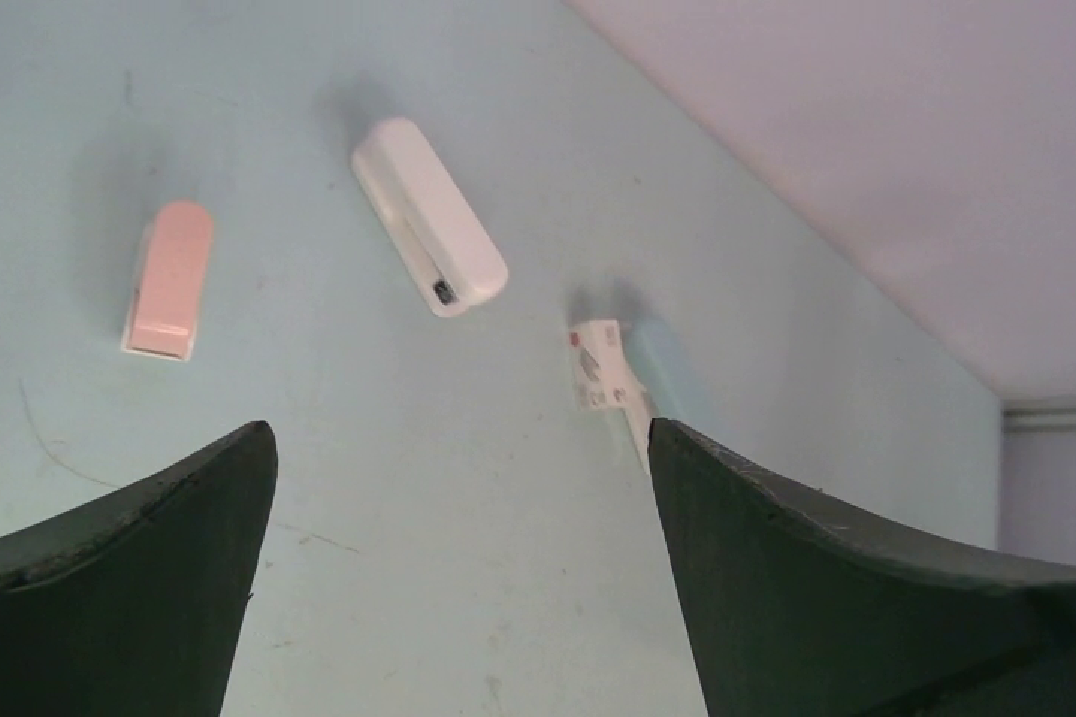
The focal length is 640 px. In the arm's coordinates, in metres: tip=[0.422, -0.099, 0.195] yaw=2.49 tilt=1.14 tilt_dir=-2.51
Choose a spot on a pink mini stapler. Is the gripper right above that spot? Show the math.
Pink mini stapler: at (159, 335)
Spot straight below the gripper: (263, 457)
Error right in the image ~ -0.052 m
Error up in the image ~ 0.048 m
Image right, in the arm's axes = (cos(yaw), sin(yaw)) = (cos(2.49), sin(2.49)) = (-0.795, 0.606)
Image up, in the arm's axes = (-sin(yaw), cos(yaw)) = (-0.606, -0.795)
Move = error right * image right + error up * image up = -0.052 * (-0.795, 0.606) + 0.048 * (-0.606, -0.795) = (0.012, -0.070) m
New position = tip + move = (0.422, -0.099) + (0.012, -0.070) = (0.434, -0.169) m
Distance to move = sqrt(0.012**2 + (-0.070)**2) = 0.071 m
Lined up (within 0.02 m)? 0.071 >= 0.02, so no
